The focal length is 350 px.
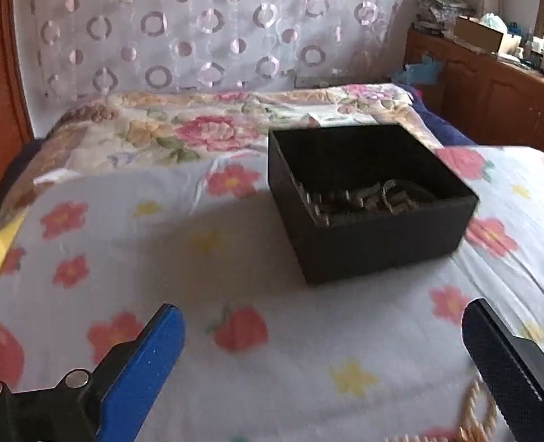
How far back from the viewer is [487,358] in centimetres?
7.8

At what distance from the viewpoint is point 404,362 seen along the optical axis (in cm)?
18.1

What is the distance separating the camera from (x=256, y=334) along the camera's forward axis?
20.1 centimetres

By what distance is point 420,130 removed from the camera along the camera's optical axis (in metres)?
1.08

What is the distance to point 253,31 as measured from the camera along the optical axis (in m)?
1.79

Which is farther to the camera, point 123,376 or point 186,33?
point 186,33

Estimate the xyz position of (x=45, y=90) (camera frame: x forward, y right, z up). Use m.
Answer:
(1.677, -1.413, 0.752)

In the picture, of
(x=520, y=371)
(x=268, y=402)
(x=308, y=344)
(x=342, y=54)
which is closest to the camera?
(x=520, y=371)

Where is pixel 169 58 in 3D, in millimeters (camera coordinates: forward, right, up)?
(1786, -621, 915)

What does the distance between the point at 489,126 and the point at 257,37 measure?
1.39 meters

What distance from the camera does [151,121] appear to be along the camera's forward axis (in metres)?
1.07

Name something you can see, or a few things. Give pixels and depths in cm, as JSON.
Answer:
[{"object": "black open box", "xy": [370, 196], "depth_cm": 27.3}]

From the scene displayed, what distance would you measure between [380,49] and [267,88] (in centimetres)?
77.5

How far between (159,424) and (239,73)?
6.707 feet

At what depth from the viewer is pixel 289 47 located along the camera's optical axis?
189.2 centimetres

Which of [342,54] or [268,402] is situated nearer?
[268,402]

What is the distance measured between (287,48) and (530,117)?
140.6 cm

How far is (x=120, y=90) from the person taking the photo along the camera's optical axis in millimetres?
1824
